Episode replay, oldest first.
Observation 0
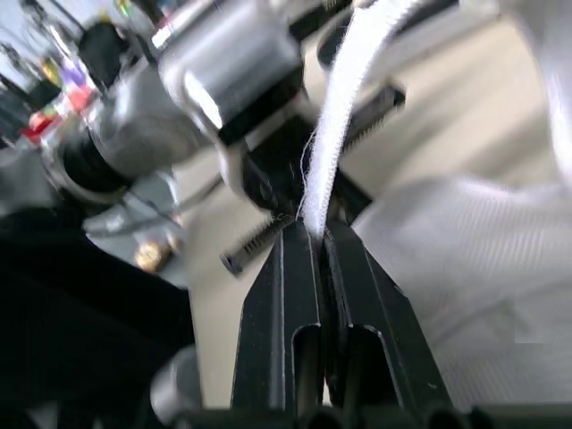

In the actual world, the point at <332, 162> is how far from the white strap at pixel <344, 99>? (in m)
0.016 meters.
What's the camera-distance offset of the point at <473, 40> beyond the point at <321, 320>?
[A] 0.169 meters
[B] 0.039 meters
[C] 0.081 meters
[A] 0.169 meters
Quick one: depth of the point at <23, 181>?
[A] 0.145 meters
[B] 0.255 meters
[B] 0.255 meters
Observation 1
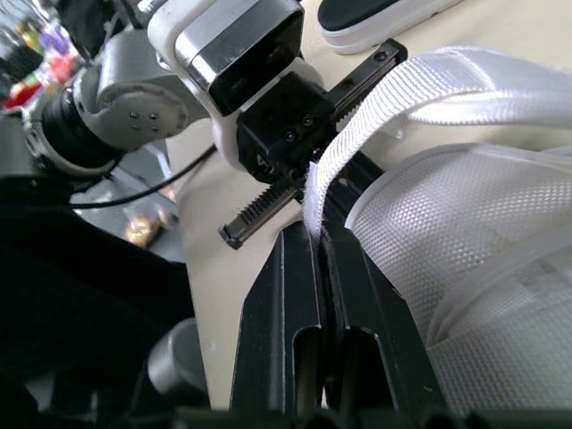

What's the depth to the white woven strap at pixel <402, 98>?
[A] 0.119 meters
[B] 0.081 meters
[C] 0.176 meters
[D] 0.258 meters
[B] 0.081 meters
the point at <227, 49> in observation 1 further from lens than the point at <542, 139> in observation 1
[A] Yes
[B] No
[B] No
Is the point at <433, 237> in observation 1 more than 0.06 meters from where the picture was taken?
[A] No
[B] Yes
[B] Yes
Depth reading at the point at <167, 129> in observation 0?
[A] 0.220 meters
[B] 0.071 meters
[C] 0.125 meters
[A] 0.220 meters
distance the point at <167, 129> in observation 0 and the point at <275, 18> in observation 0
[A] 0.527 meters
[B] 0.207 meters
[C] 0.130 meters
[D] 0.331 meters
[C] 0.130 meters
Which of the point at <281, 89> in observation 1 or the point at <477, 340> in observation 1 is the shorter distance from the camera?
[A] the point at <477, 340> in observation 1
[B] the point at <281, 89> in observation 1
[A] the point at <477, 340> in observation 1
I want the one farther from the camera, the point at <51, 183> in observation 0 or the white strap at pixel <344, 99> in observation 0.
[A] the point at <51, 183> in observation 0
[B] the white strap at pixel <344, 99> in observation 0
[A] the point at <51, 183> in observation 0
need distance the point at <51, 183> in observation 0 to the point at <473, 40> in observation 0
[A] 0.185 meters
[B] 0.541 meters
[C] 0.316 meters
[C] 0.316 meters
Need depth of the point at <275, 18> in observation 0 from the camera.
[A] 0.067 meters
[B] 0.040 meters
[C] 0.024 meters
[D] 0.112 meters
[D] 0.112 meters
